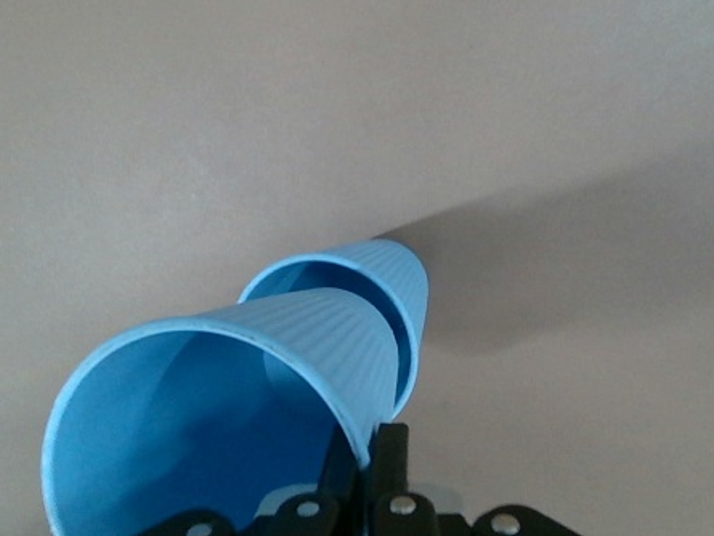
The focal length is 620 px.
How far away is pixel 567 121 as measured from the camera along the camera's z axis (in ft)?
1.032

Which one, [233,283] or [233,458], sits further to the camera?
[233,283]

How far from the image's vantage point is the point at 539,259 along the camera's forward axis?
33.6 centimetres

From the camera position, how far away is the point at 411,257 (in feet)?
1.116

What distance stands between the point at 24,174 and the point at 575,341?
35.3 cm

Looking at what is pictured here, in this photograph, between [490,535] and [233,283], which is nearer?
[490,535]

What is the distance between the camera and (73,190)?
401mm

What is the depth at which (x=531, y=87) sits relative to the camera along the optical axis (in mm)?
315

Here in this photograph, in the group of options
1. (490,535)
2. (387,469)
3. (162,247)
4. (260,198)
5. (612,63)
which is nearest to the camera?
(490,535)

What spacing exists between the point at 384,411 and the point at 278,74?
234 millimetres

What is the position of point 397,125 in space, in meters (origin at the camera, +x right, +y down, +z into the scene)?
(0.022, -0.079, 0.339)

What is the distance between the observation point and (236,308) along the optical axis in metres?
0.180

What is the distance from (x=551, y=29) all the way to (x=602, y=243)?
4.57 inches

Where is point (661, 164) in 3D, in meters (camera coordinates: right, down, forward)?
(0.158, -0.054, 0.307)

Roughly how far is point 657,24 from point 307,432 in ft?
0.835

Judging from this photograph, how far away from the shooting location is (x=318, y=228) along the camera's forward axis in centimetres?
36.5

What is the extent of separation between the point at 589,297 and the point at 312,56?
0.667ft

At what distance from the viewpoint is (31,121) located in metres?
0.396

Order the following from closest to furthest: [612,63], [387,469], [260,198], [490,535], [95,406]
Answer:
[490,535]
[387,469]
[95,406]
[612,63]
[260,198]

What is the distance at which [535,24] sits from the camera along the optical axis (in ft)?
1.008

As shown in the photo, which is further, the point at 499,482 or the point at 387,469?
the point at 499,482

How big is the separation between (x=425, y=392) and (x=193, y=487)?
0.645 ft

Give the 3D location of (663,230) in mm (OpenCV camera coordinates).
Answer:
(162, -20, 315)
